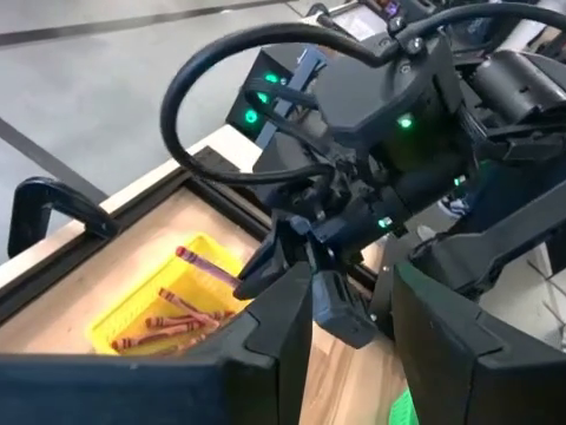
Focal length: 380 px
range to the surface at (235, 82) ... 2.56 meters.
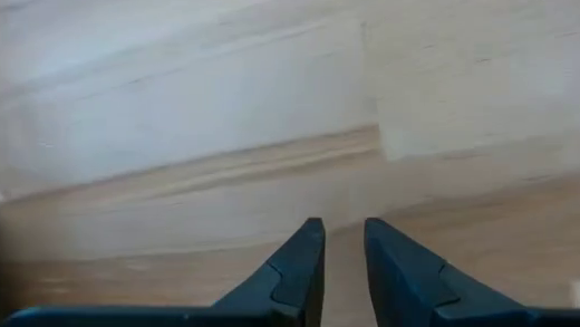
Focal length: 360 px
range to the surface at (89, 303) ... 0.15 meters.
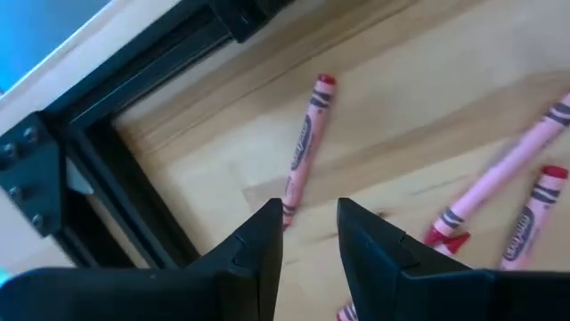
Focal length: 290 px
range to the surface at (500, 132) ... 0.13 meters.
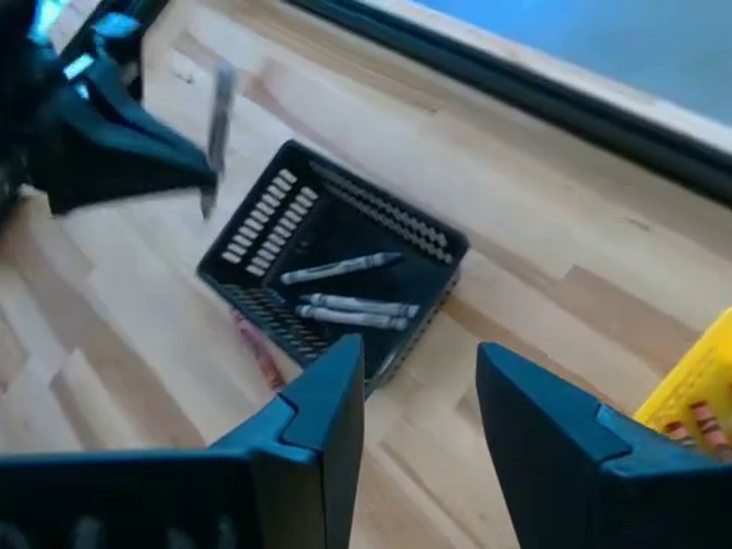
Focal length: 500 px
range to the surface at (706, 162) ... 0.26 meters.
